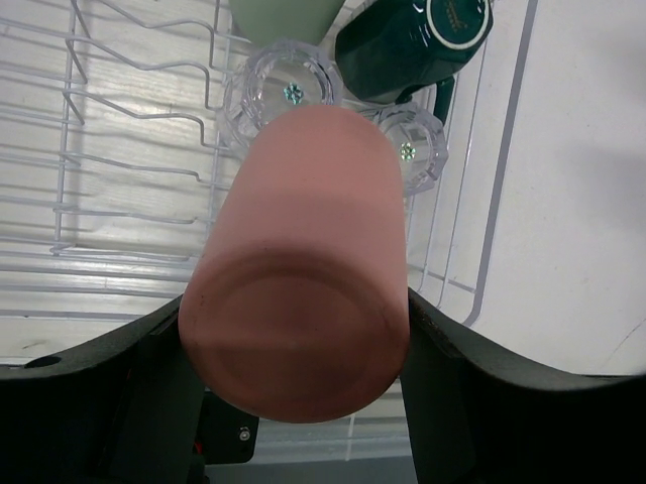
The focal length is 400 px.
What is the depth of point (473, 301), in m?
0.449
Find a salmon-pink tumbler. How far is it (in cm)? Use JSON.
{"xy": [295, 308], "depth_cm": 9.5}
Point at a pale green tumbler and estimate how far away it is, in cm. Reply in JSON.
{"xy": [265, 20], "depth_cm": 27.7}
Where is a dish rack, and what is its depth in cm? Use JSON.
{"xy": [117, 166], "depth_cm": 32.3}
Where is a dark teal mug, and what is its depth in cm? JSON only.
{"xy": [400, 47], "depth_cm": 26.0}
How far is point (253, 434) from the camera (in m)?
0.388
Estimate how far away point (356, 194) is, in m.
0.114
